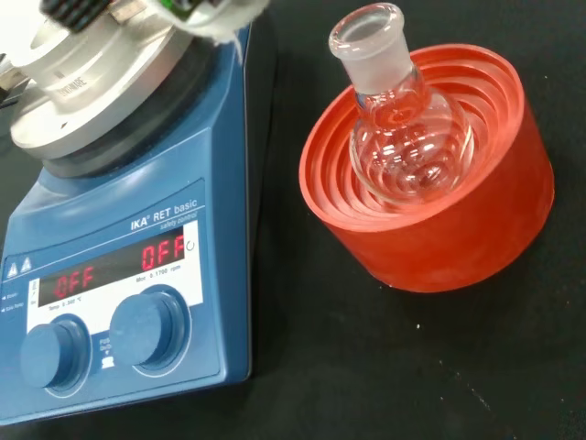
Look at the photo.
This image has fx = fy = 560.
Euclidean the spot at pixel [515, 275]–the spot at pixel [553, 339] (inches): 1.1
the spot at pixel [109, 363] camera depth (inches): 10.4
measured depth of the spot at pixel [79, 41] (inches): 11.6
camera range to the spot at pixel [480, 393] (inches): 7.7
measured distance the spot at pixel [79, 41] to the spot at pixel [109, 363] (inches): 6.5
